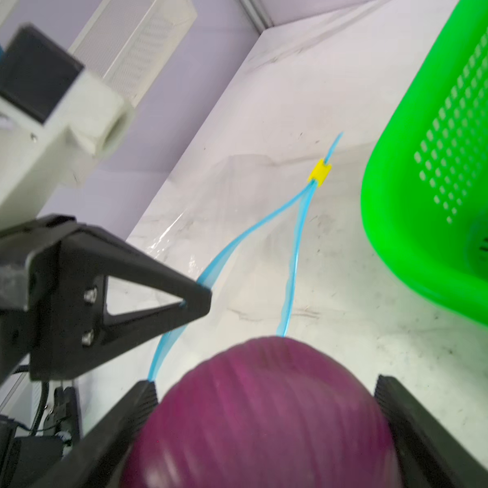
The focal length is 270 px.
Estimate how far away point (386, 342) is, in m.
0.202
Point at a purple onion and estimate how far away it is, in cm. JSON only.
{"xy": [269, 417], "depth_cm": 6.0}
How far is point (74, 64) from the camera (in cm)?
11.7
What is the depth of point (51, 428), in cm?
37.3
